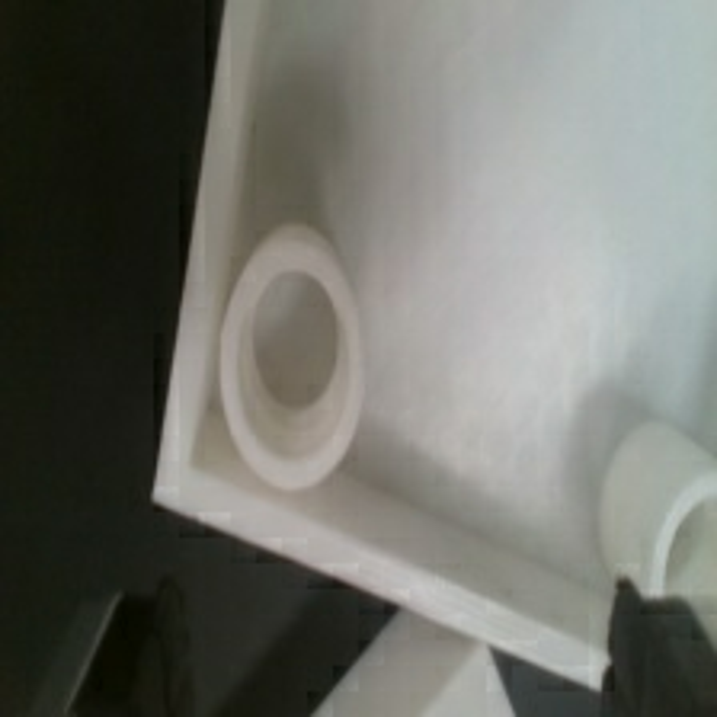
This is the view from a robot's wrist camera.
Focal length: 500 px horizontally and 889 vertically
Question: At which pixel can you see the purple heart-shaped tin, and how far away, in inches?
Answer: can't see any purple heart-shaped tin

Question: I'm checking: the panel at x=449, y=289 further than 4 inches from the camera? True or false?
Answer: true

